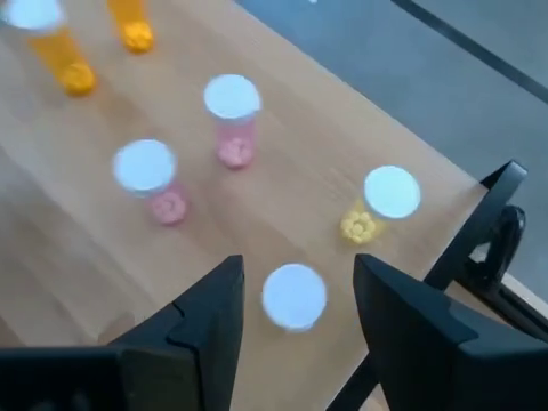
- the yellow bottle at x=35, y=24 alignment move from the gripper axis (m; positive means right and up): (-0.135, 0.077)
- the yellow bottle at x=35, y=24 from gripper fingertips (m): 0.196
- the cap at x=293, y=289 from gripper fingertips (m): 0.049
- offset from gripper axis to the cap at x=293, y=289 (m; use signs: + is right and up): (-0.001, -0.032)
